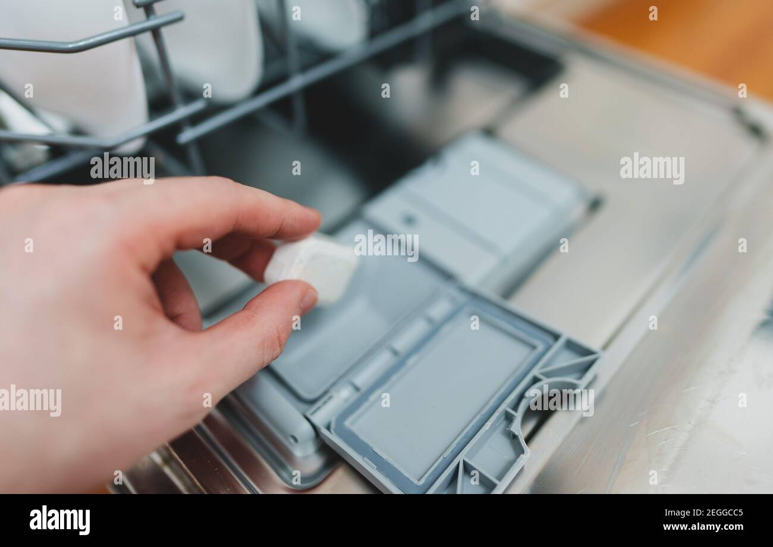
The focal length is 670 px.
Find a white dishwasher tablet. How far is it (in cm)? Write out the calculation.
Location: (314, 265)
Edge pixels: (270, 260), (353, 271)
Size in pixels = sqrt((353 - 270)^2 + (271 - 260)^2) = 84 px
Physical size: about 2.9 cm
Depth = focal length * physical size / size in pixels = 670 * 2.9 / 84 = 23.1 cm
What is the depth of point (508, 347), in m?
0.239
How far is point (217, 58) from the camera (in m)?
0.260
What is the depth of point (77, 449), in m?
0.169
